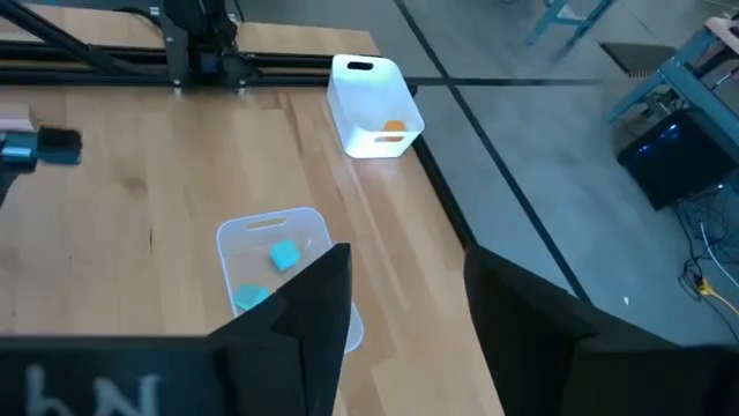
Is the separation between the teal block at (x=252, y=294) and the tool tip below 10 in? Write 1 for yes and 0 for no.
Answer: 0
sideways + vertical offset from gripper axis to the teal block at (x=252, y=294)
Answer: left 6.5 in / down 8.9 in
